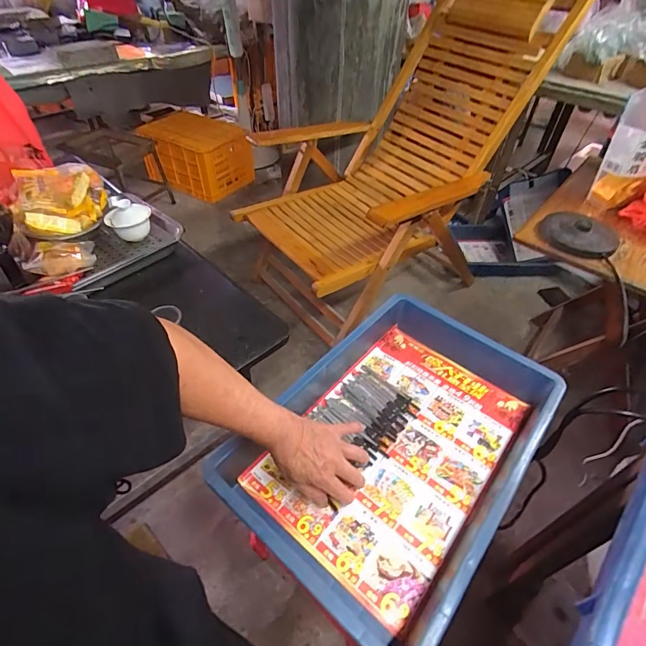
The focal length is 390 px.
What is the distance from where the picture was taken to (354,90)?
4.379ft

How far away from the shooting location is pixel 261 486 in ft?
1.668

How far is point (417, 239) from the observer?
3.896 ft

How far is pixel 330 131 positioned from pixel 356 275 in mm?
530

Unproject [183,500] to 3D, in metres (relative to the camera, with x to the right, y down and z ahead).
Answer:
(-0.338, 0.430, 0.944)

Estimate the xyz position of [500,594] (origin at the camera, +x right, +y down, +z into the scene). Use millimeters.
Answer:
(359, 550, 789)

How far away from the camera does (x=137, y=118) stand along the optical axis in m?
2.093

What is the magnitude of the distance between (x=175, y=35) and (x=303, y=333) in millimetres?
1519

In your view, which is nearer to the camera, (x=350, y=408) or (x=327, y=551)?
(x=327, y=551)

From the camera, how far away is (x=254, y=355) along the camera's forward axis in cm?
62.0

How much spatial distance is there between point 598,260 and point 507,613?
0.702 meters

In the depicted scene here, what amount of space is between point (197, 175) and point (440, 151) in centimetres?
113.9

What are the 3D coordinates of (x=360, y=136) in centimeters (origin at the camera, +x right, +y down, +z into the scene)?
(13.1, -64.5, 134.5)

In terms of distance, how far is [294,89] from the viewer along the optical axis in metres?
1.381

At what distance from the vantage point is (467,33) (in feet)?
3.634

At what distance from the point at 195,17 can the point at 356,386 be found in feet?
6.859

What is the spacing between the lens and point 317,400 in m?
0.593

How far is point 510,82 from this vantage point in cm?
111.1

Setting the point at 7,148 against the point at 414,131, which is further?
the point at 414,131

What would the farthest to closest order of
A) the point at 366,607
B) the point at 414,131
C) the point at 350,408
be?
the point at 414,131 > the point at 350,408 > the point at 366,607

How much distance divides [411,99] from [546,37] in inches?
15.75

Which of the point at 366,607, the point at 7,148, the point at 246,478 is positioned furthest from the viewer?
the point at 7,148

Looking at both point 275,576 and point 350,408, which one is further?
point 275,576
